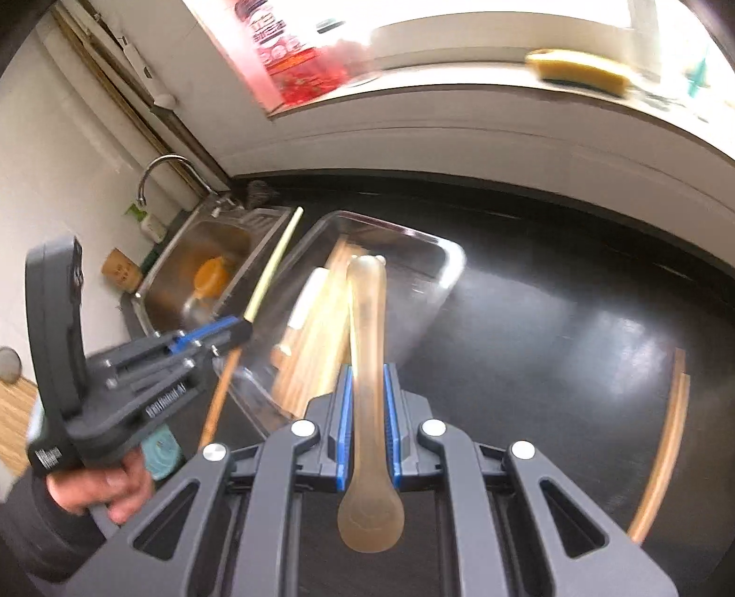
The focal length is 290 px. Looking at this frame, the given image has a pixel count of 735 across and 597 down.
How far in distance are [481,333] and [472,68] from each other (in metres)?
0.301

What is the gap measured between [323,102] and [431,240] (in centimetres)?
25.8

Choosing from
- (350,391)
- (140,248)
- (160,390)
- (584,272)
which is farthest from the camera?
(140,248)

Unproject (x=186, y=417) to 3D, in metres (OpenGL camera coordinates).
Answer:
(-0.301, -0.196, -0.385)

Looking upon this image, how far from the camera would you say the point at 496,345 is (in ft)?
0.884

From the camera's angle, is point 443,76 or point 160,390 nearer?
point 160,390

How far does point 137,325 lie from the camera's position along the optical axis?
1.916 feet

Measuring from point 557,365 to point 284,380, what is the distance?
0.956 ft

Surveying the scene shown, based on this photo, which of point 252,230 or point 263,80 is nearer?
point 263,80

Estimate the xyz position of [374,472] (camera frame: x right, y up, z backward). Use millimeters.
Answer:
(2, -63, -92)

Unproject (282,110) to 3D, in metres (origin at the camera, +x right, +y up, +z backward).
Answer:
(-0.142, 0.315, -0.399)

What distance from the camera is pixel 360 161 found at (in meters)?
0.426

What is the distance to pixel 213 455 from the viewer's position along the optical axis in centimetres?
6.2

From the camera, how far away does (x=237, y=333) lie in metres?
0.213

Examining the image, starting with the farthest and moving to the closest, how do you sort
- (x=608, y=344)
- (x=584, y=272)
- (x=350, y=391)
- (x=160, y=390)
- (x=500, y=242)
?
(x=500, y=242) → (x=584, y=272) → (x=608, y=344) → (x=160, y=390) → (x=350, y=391)

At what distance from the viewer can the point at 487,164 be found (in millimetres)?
301

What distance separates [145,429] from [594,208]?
44.2 cm

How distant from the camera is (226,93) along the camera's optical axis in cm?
40.5

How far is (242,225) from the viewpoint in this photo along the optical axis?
0.589 m

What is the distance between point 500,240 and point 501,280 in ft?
0.190

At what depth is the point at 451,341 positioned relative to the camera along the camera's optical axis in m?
0.291

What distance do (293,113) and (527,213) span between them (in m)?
0.382

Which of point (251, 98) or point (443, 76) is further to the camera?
point (251, 98)
